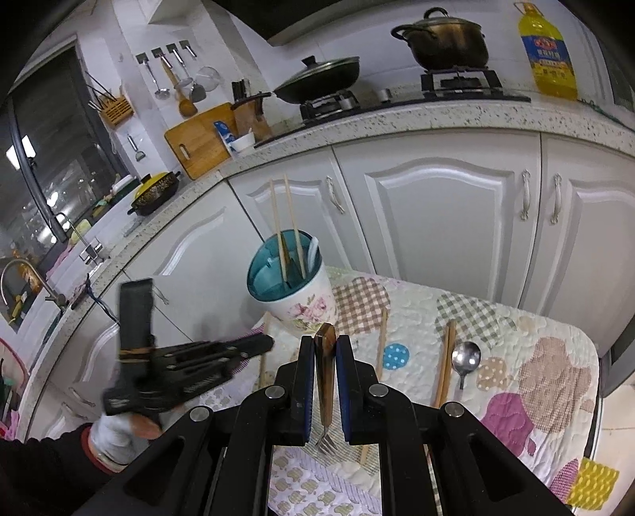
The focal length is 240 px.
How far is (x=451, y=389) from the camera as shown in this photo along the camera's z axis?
0.25 meters

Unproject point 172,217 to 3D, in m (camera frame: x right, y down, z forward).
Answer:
(-0.443, -0.193, 0.623)

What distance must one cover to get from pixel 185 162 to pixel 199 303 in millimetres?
621

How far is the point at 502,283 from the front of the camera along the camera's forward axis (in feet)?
1.61

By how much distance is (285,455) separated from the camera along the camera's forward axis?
10.19 inches

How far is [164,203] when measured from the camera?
0.87m

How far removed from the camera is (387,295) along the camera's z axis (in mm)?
395

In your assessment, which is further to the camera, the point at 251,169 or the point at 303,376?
the point at 251,169

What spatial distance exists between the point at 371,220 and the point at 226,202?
510 millimetres

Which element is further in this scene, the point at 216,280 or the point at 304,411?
the point at 216,280

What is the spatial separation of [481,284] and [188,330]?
0.90 meters

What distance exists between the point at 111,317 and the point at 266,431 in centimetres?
74.3

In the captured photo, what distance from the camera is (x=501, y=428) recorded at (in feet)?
0.59

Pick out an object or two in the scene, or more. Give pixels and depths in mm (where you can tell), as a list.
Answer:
- brown-handled fork (326, 381): 114 mm
- yellow oil bottle (546, 52)
- cutting board (199, 139): 867 mm
- single chopstick (382, 341): 336 mm
- metal spoon (466, 357): 251 mm

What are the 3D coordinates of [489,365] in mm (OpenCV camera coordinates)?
(215, 106, 243)

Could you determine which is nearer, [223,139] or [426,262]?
[426,262]

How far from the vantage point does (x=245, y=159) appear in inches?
24.31

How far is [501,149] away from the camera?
29.2 centimetres
